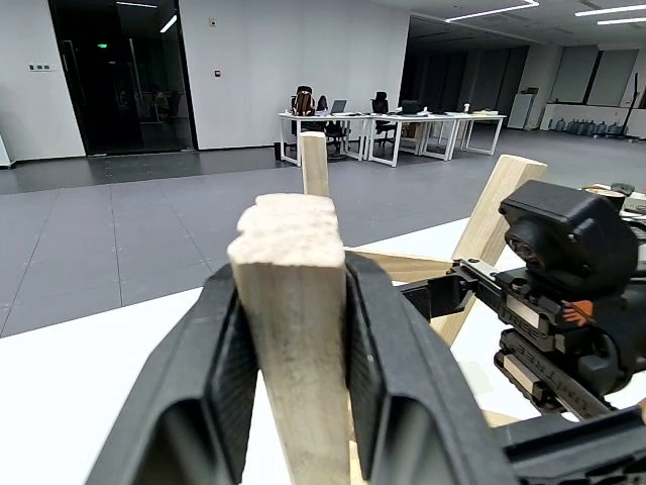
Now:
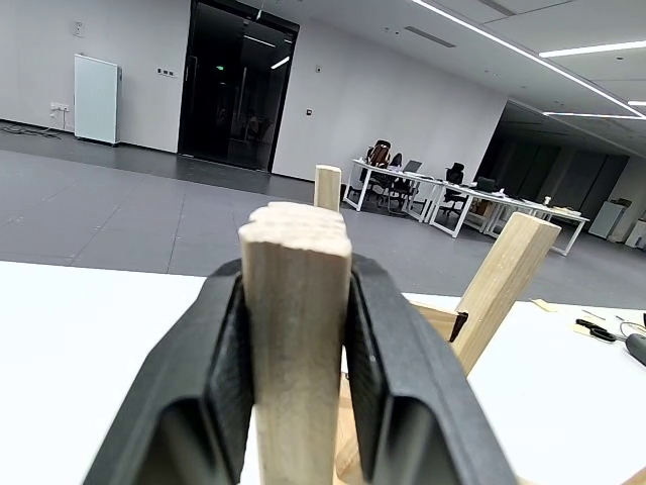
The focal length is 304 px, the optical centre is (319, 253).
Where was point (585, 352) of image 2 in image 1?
hidden
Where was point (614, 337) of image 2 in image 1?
hidden
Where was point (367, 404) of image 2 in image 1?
on the gripper
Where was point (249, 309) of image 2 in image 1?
on the gripper
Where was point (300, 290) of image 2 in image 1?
moved
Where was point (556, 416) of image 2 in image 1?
hidden
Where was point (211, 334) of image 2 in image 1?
on the gripper
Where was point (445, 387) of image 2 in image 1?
on the gripper
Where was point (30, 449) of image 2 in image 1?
out of view
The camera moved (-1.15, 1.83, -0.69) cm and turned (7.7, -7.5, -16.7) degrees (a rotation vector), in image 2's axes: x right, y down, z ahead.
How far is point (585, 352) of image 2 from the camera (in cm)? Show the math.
In image 1: hidden, so can't triangulate
Depth ~ 57.8 cm
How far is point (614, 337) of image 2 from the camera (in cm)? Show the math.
In image 1: hidden, so can't triangulate
Depth ~ 65.4 cm
